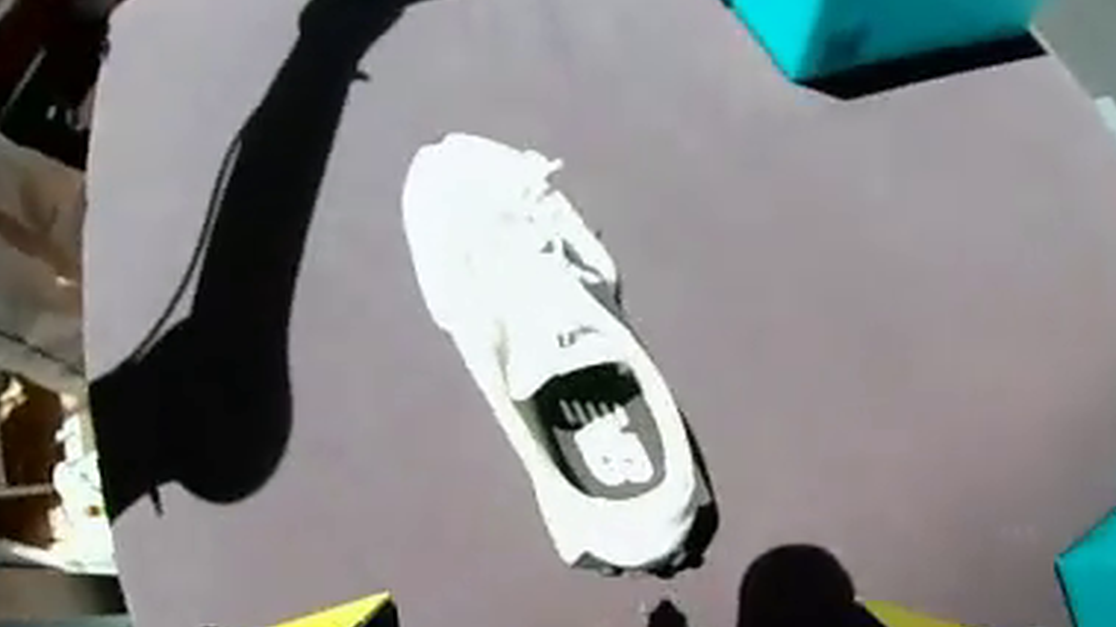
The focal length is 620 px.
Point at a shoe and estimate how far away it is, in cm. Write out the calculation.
Pixel: (540, 351)
Endpoints: (483, 395), (626, 318)
Size in pixels = √((626 - 483)² + (395 - 318)²) = 162 px
Physical size ≈ 7.8 cm
Distance from the camera = focal length · physical size / size in pixels = 620 · 7.8 / 162 = 29.9 cm
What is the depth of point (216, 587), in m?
0.348
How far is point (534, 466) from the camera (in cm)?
28.9
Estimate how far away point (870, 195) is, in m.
0.418
